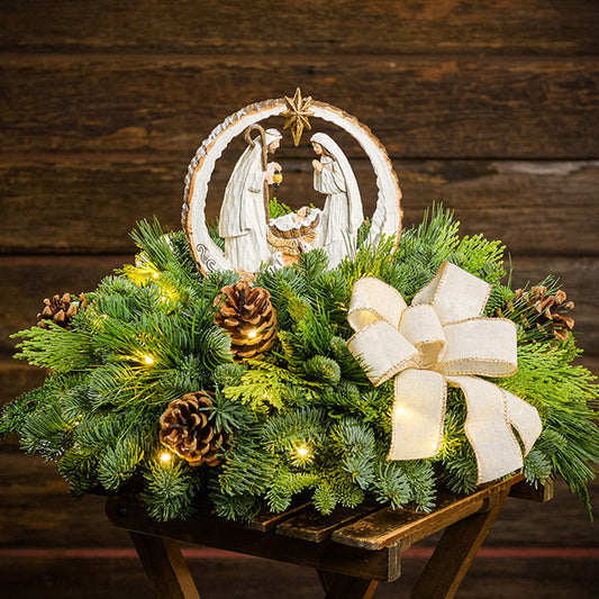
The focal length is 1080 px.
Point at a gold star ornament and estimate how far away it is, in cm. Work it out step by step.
Pixel: (297, 115)
Edges: (296, 145), (299, 89)
Span in pixels = √((299 − 296)² + (145 − 89)²) = 56 px
True span ≈ 6.2 cm
Distance from the camera = focal length × true span ÷ span in pixels = 1080 × 6.2 ÷ 56 = 119.6 cm
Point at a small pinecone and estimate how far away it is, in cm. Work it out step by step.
Pixel: (246, 319)
Edges: (235, 283), (259, 356)
Span in pixels = √((259 − 235)² + (356 − 283)²) = 77 px
True span ≈ 7.1 cm
Distance from the camera = focal length × true span ÷ span in pixels = 1080 × 7.1 ÷ 77 = 99.6 cm
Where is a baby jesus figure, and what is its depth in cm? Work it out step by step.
Pixel: (293, 234)
Edges: (275, 253), (316, 208)
Span in pixels = √((316 − 275)² + (253 − 208)²) = 61 px
True span ≈ 6.8 cm
Distance from the camera = focal length × true span ÷ span in pixels = 1080 × 6.8 ÷ 61 = 120.4 cm
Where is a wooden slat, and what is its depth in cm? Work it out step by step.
Pixel: (262, 543)
Edges: (107, 514), (399, 570)
Span in pixels = √((399 − 107)² + (570 − 514)²) = 297 px
True span ≈ 28.0 cm
Distance from the camera = focal length × true span ÷ span in pixels = 1080 × 28.0 ÷ 297 = 101.8 cm
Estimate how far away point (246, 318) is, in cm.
98.6
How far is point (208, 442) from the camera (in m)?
0.95
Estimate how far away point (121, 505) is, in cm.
110.6
